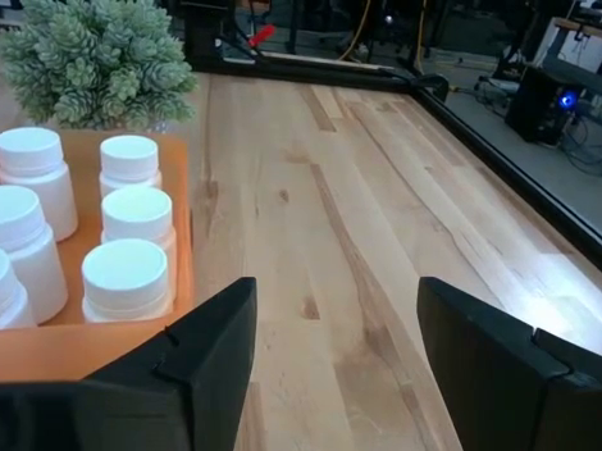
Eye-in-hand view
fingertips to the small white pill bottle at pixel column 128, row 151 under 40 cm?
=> yes
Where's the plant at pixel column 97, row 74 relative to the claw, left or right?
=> Left!
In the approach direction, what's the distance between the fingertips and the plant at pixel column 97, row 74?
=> Approx. 24 cm.
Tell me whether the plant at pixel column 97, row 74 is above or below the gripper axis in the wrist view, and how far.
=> A correction of 5 cm up.
